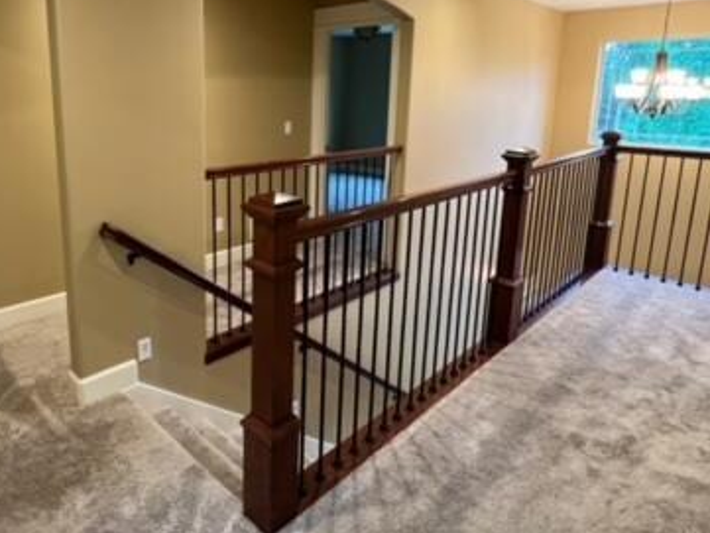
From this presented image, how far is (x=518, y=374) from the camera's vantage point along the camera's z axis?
9.97 ft

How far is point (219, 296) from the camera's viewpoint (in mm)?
2781

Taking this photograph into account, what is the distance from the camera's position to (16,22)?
8.98 ft

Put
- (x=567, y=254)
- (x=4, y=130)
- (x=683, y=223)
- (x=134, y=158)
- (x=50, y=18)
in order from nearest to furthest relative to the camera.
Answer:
(x=50, y=18) < (x=134, y=158) < (x=4, y=130) < (x=567, y=254) < (x=683, y=223)

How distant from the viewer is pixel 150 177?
250cm

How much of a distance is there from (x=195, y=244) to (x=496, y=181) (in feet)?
5.40

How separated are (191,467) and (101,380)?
72 centimetres

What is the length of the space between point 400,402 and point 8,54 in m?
2.95

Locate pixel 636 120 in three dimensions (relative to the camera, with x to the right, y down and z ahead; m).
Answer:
(3.23, -1.79, 6.66)

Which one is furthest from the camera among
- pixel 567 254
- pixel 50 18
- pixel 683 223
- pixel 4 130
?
pixel 683 223

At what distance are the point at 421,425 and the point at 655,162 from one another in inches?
209

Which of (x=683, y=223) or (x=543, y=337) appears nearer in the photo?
(x=543, y=337)

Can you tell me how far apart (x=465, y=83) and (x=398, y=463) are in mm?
3699

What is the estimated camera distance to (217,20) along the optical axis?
13.6ft

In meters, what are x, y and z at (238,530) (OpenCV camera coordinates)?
(-0.43, 0.90, 1.96)

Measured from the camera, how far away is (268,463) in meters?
1.89

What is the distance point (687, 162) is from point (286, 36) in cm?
469

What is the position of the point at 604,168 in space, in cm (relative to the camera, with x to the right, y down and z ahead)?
(187, -81, 437)

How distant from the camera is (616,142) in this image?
421 centimetres

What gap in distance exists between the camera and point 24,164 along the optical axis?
303 cm

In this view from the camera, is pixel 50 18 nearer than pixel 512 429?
Yes

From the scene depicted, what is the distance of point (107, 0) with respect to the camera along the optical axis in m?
2.08

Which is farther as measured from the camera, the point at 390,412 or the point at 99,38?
the point at 390,412
